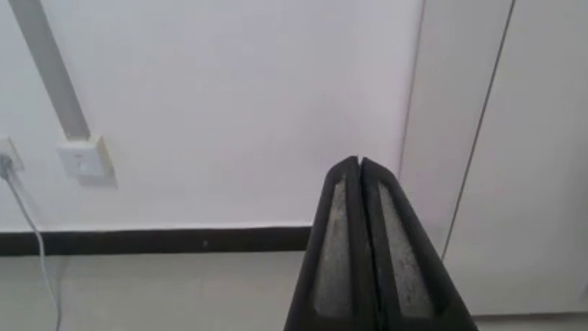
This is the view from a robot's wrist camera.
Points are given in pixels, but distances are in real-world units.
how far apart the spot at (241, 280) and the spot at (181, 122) About 0.276 m.
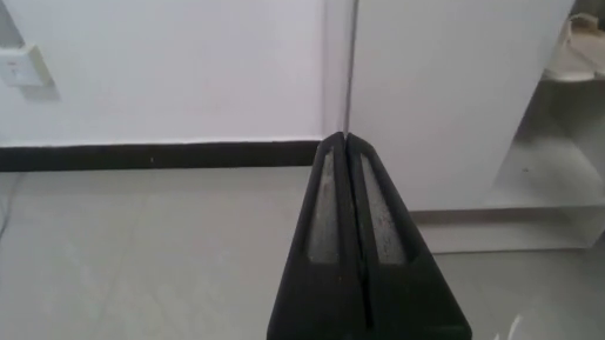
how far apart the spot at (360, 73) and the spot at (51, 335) About 0.510 m.
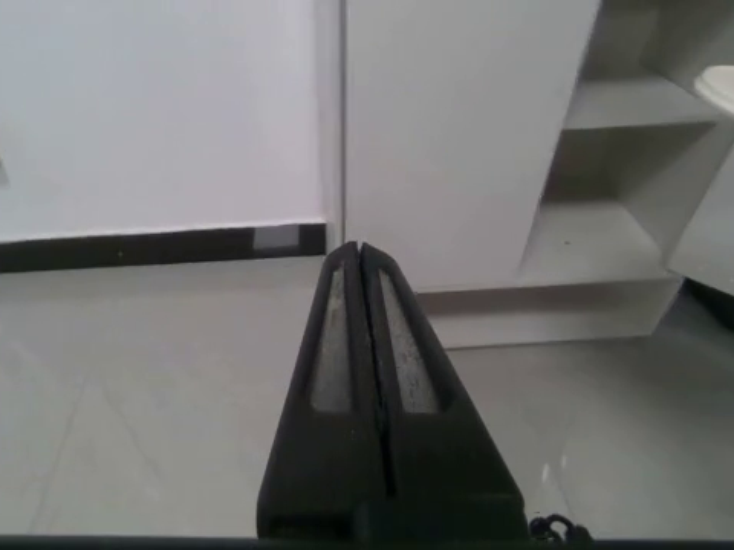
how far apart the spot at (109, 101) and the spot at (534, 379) About 0.625 m.
